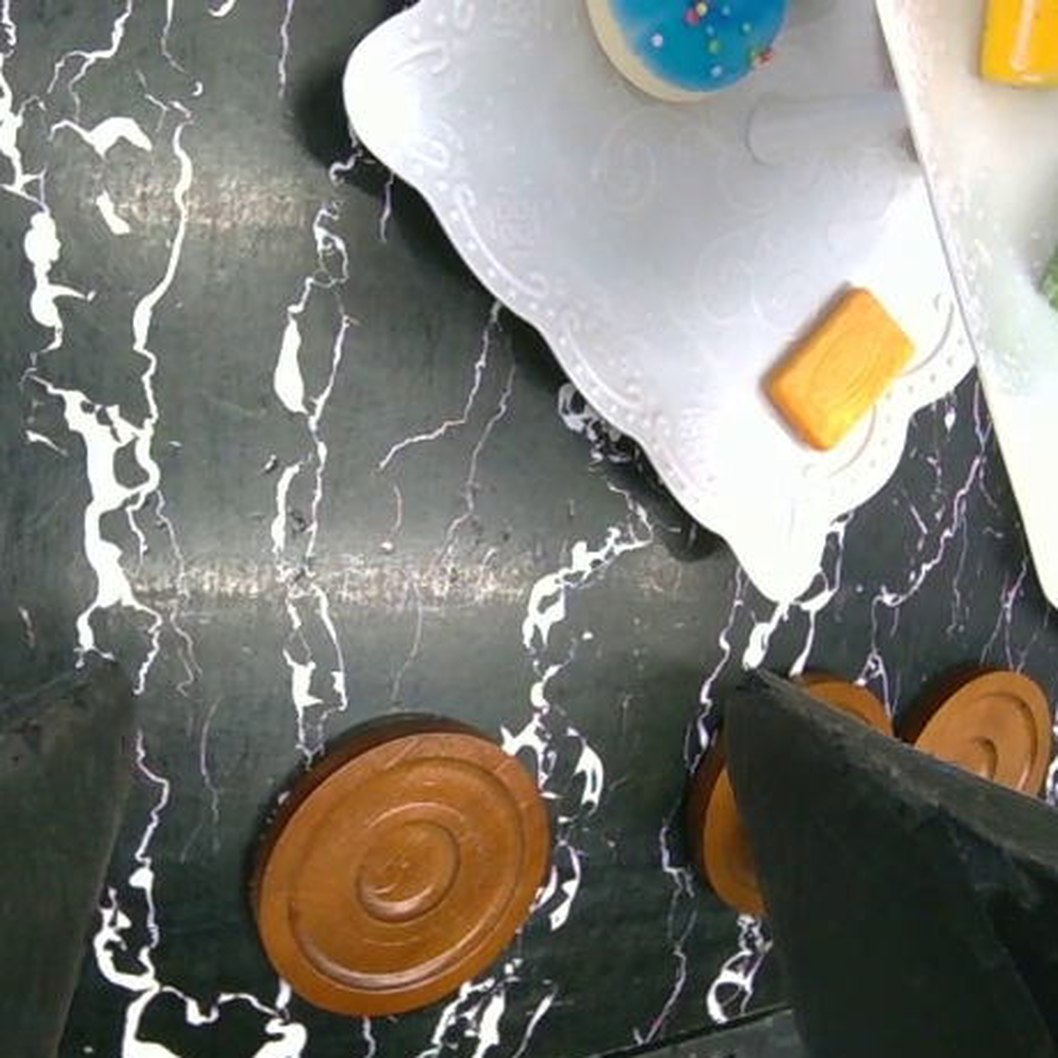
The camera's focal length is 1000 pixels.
**When sorting by increasing size, is it an error if the brown round coaster near 401,863 comes later than the square yellow biscuit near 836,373?**
No.

**Which one would leave more free room on a small plate if set down on it, the square yellow biscuit or the brown round coaster near 401,863?**
The square yellow biscuit.

**If a grasp were aimed at the exact centre of this view, on which side of the square yellow biscuit would the gripper close, right or left?**
Left.

**Should a planner that only sees the right half of the picture be able to grasp the square yellow biscuit?**
Yes.

